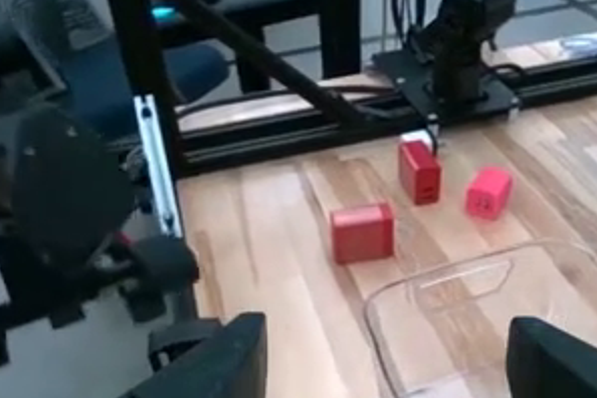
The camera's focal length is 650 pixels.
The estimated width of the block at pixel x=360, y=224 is 6 centimetres.
